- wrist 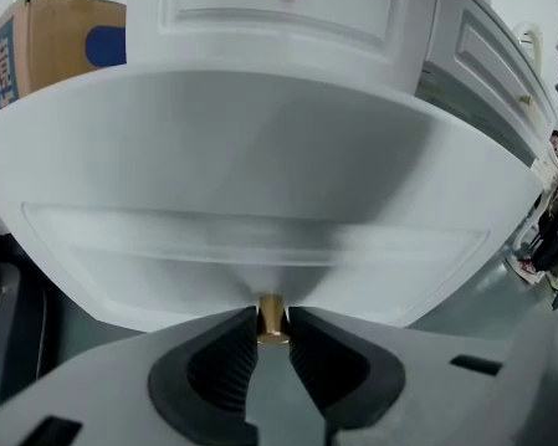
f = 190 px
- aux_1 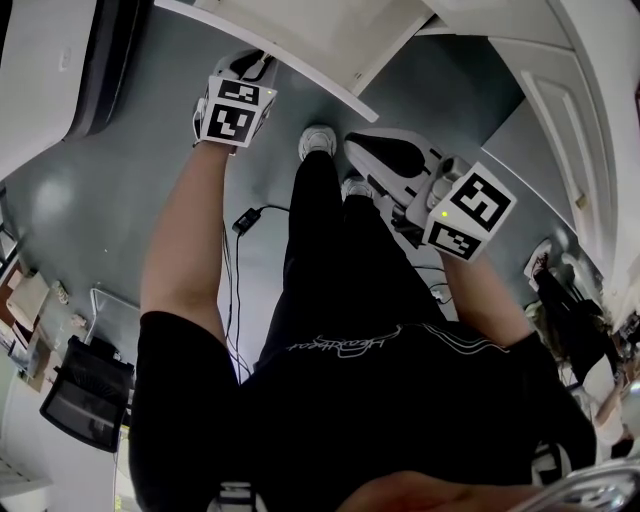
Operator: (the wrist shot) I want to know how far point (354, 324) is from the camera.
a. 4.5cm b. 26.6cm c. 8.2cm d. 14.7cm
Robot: c.
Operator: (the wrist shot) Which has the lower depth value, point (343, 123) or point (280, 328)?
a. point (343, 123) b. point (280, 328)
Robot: a.
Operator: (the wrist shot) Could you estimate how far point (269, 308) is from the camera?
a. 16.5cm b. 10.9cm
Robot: b.
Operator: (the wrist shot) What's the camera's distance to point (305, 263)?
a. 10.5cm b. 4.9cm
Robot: a.
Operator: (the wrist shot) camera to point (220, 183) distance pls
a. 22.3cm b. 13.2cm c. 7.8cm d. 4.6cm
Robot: c.
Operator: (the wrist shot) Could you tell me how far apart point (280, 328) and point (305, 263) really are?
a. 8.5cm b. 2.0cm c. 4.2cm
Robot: c.
